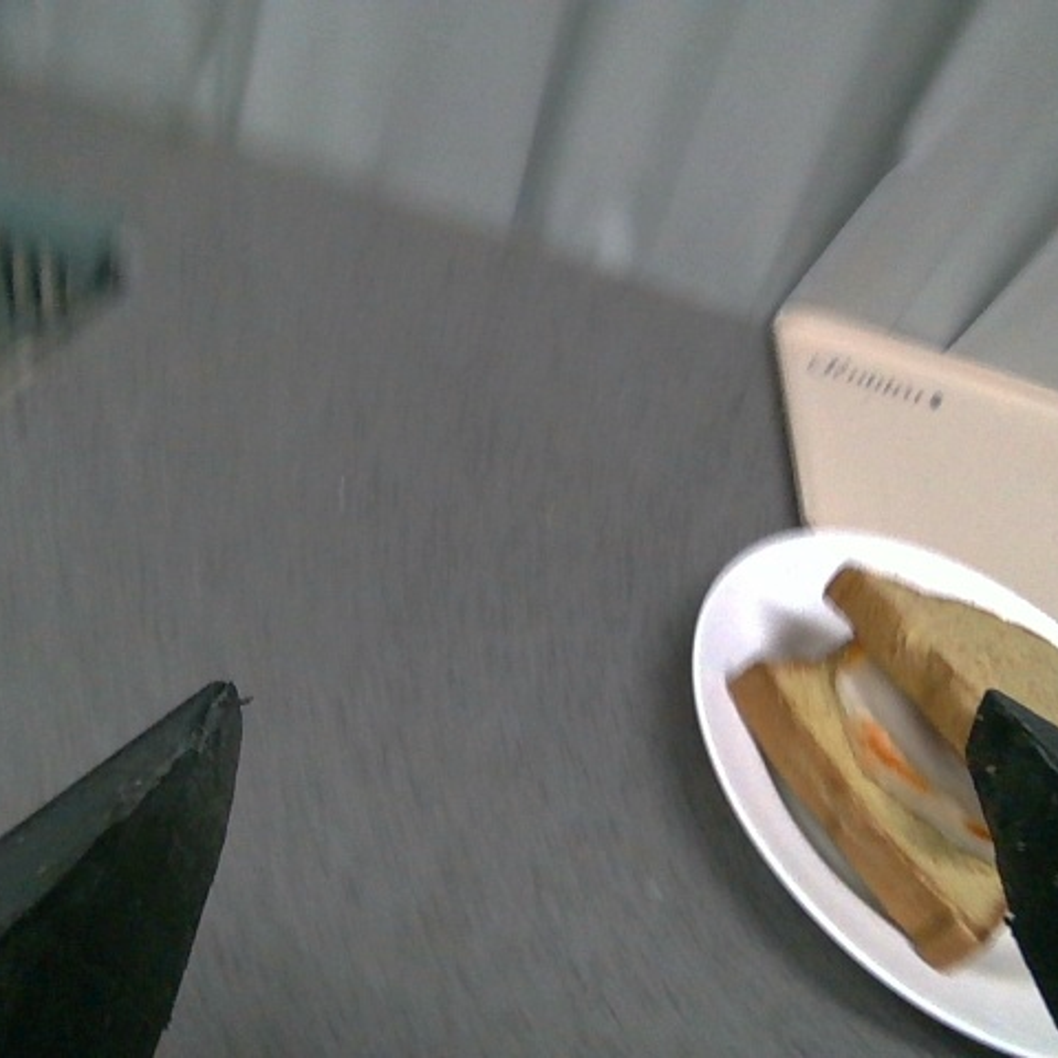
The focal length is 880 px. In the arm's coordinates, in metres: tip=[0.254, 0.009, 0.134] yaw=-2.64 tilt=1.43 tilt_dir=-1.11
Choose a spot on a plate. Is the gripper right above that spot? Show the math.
Plate: at (724, 697)
Spot straight below the gripper: below the picture
Error right in the picture ≈ 0.110 m
Error up in the picture ≈ 0.156 m
Picture right, in the arm's axes = (cos(yaw), sin(yaw)) = (cos(-2.64), sin(-2.64)) = (-0.877, -0.481)
Picture up, in the arm's axes = (-sin(yaw), cos(yaw)) = (0.481, -0.877)
Move = error right · picture right + error up · picture up = 0.110 · (-0.877, -0.481) + 0.156 · (0.481, -0.877) = (-0.021, -0.190) m
New position = tip + move = (0.254, 0.009) + (-0.021, -0.190) = (0.233, -0.181) m
Distance to move = √((-0.021)² + (-0.190)²) = 0.191 m
Lined up (within 0.02 m)? 0.191 ≥ 0.02, so no
